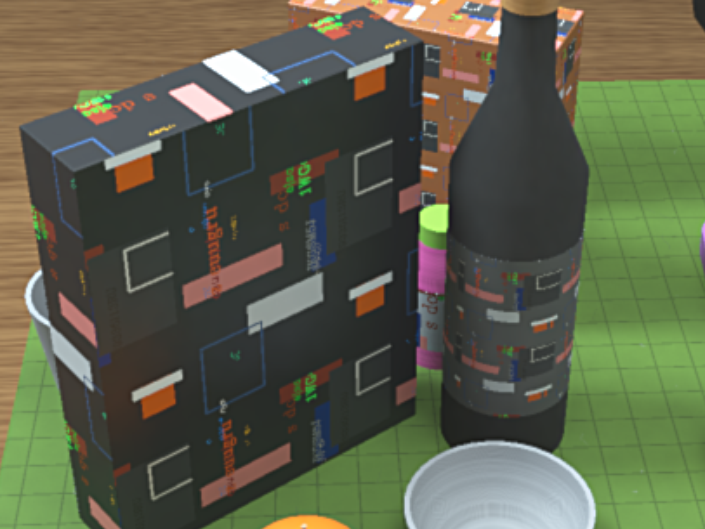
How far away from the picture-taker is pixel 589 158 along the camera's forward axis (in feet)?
3.956

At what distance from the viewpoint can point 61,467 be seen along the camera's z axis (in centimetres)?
93.0

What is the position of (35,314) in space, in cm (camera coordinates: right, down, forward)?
(-18.2, 2.9, 91.2)

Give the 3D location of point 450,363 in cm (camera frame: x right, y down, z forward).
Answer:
(5.7, 5.7, 90.6)

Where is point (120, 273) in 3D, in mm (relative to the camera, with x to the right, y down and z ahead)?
(-111, 4, 758)

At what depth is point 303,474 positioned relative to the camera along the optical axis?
92.1cm

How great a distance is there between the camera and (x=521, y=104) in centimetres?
80.5

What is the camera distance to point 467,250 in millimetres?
848

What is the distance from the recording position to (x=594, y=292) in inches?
41.96

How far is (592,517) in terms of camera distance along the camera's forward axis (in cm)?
83.4

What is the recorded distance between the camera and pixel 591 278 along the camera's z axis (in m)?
1.079

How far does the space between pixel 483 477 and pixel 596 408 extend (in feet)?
0.379

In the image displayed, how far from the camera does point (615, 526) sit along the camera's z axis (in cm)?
88.5
